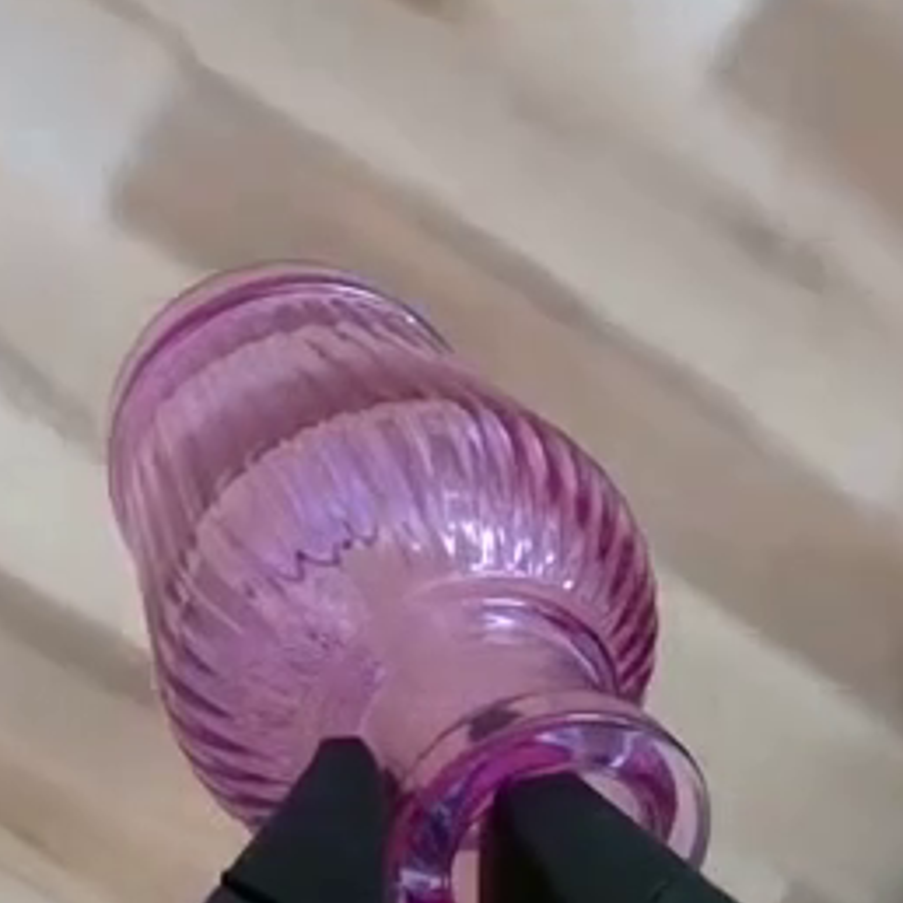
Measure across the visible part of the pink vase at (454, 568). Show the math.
Physical size: about 5.5 cm
Edge pixels: (176, 728), (607, 481)
Size in the image = sqrt((607 - 176)^2 + (728 - 481)^2) = 497 px
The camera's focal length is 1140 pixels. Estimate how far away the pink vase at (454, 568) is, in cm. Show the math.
Depth = focal length * physical size / size in the image = 1140 * 5.5 / 497 = 12.6 cm
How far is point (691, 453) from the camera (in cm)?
28.7
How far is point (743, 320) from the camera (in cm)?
27.8
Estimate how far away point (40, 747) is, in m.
0.304
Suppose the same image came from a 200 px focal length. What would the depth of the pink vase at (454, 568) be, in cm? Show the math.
Depth = focal length * physical size / size in the image = 200 * 5.5 / 497 = 2.2 cm
